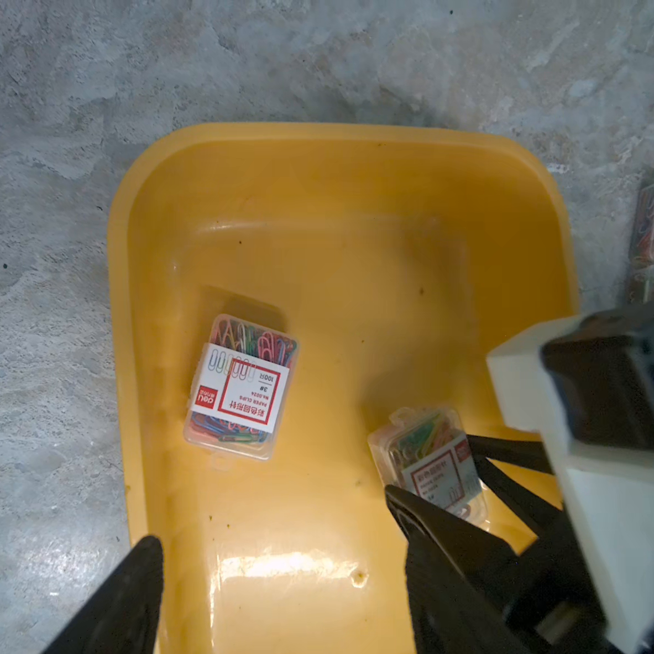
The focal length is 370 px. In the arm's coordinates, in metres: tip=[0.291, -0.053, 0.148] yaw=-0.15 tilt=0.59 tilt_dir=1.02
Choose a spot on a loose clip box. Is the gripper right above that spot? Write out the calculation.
Loose clip box: at (241, 396)
Spot straight below the gripper: (231, 451)
Gap right in the picture ~ 0.005 m
Gap up in the picture ~ 0.028 m
Picture right, in the arm's axes = (cos(yaw), sin(yaw)) = (cos(-0.15), sin(-0.15)) = (0.989, -0.149)
Picture up, in the arm's axes = (-sin(yaw), cos(yaw)) = (0.149, 0.989)
Move = gap right * picture right + gap up * picture up = 0.005 * (0.989, -0.149) + 0.028 * (0.149, 0.989) = (0.009, 0.027) m
New position = tip + move = (0.291, -0.053) + (0.009, 0.027) = (0.300, -0.026) m
Length of the move = sqrt(0.009**2 + 0.027**2) = 0.028 m
Lined up (within 0.02 m)? 0.028 >= 0.02, so no
